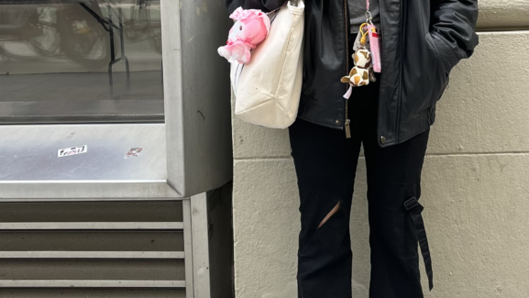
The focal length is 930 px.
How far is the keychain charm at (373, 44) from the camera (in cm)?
275.6
